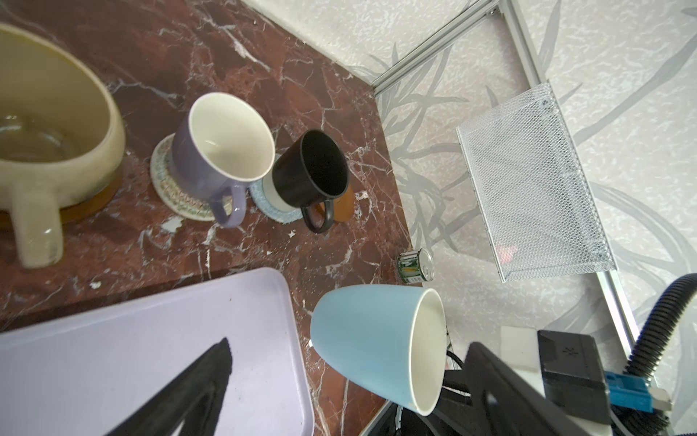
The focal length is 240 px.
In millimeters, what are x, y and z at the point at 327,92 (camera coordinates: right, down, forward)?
(-44, -267, 559)

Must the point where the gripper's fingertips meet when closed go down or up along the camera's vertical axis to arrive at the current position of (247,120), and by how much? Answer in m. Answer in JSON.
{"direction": "up", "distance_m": 0.154}

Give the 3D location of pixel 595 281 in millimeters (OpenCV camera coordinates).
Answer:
(529, 128, 518)

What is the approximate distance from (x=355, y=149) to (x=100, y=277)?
488 millimetres

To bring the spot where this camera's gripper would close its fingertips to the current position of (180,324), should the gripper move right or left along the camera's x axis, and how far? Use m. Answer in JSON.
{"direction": "left", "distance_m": 0.168}

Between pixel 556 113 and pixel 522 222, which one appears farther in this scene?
pixel 522 222

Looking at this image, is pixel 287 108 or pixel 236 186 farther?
pixel 287 108

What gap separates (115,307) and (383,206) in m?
0.52

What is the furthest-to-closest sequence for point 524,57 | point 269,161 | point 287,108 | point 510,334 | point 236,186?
point 524,57
point 287,108
point 269,161
point 236,186
point 510,334

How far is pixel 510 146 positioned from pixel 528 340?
1.868 ft

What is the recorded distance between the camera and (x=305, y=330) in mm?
360

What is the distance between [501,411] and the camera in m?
0.08

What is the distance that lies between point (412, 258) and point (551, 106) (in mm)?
419

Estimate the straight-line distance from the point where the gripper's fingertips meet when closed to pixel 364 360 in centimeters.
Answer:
10.4

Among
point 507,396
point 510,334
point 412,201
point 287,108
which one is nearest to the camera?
point 507,396

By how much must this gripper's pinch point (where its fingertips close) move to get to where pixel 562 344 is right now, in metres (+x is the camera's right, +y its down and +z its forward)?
(0.121, 0.016, 0.041)

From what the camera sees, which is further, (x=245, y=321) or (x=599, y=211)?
(x=599, y=211)

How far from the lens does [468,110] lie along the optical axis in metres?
0.66

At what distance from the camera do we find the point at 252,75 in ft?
1.33

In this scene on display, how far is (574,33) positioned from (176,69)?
760 millimetres

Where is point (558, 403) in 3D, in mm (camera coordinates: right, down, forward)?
(115, 94, 132)

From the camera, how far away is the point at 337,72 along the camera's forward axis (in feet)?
2.02

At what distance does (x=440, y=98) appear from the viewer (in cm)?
70.4

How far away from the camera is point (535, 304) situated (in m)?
0.58

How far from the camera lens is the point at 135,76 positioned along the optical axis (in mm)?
275

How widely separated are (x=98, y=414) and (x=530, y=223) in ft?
2.42

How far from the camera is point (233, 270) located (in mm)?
304
